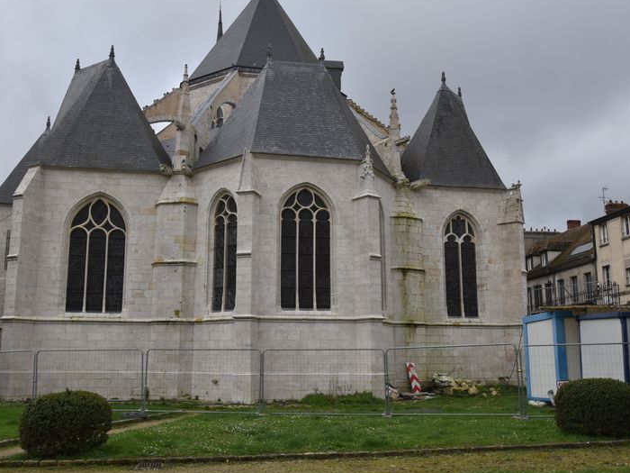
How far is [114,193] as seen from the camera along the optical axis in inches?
917

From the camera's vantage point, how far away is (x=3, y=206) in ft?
98.3

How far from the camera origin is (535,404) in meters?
17.6

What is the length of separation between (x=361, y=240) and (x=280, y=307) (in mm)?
3222

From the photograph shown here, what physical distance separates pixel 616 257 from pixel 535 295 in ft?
29.7

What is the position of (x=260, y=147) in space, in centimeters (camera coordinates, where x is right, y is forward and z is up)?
(-170, 2220, 277)

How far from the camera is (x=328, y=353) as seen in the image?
69.1ft

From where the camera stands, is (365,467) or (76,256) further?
(76,256)

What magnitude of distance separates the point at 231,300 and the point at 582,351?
10108mm

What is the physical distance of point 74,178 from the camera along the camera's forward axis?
23.1 meters

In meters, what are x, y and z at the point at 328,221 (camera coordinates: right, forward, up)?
(0.44, 22.53, 0.49)

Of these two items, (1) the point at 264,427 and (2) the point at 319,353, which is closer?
(1) the point at 264,427

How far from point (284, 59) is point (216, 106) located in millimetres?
4354

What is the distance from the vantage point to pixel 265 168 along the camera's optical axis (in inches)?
872

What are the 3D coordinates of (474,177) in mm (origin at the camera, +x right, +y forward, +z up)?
(5789, 26001, 2159)

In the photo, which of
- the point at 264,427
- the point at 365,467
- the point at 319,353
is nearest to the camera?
the point at 365,467

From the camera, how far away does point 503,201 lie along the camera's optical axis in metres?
25.9

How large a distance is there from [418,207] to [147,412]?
12335 mm

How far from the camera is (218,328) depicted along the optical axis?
70.1 feet

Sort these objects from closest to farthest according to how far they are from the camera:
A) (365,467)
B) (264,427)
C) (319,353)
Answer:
1. (365,467)
2. (264,427)
3. (319,353)

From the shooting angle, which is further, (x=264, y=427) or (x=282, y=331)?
(x=282, y=331)

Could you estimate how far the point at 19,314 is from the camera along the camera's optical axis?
21571 mm

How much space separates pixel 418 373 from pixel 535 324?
563 cm
